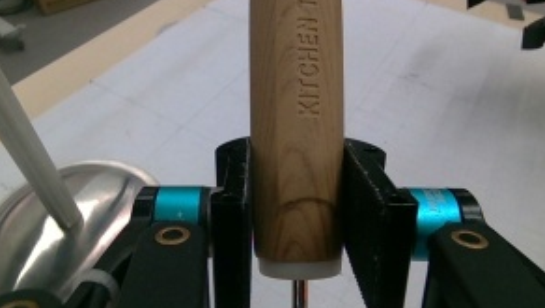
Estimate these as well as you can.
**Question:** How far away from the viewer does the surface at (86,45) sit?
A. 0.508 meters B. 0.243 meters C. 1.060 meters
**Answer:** A

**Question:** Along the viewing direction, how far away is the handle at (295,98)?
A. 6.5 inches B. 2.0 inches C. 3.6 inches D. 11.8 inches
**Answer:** C

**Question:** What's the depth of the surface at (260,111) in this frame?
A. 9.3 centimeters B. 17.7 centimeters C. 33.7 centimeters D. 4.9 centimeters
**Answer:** A

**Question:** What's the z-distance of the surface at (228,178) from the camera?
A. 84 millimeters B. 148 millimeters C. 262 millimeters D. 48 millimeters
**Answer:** A

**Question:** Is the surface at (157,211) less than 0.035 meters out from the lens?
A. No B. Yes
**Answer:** A

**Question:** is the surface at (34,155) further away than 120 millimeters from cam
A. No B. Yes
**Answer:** B

